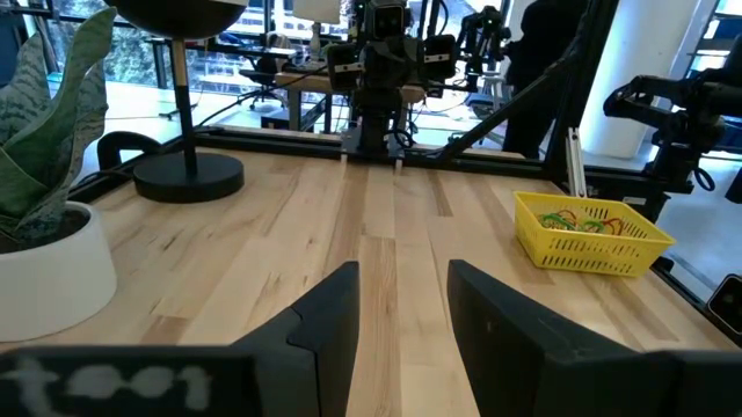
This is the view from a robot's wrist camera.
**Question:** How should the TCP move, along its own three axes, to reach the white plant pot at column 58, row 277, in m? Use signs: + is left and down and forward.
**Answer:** [0.248, 0.086, 0.149]

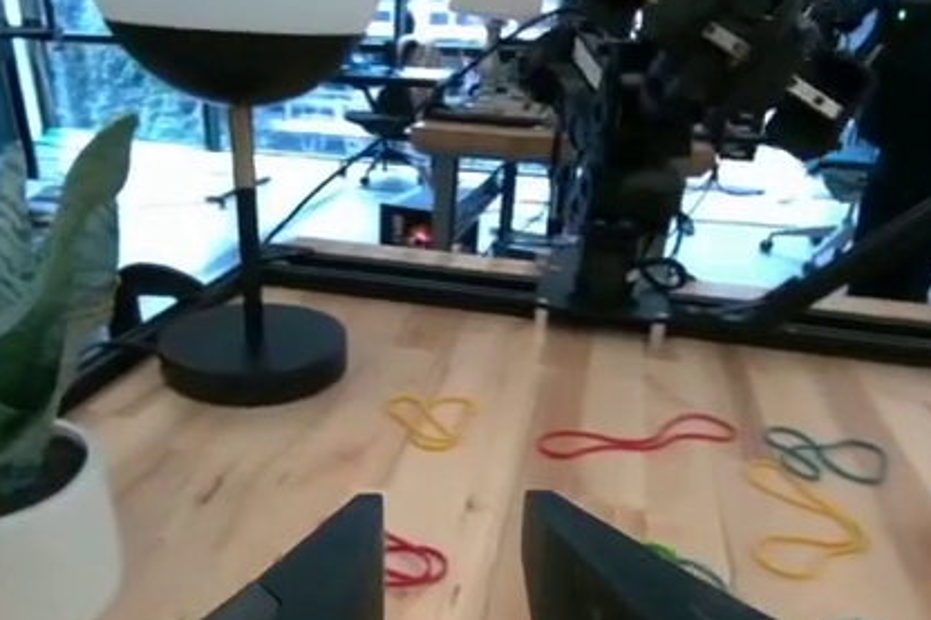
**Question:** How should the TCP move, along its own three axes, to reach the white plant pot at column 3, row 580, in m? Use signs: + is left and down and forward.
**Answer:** [0.179, 0.123, 0.167]

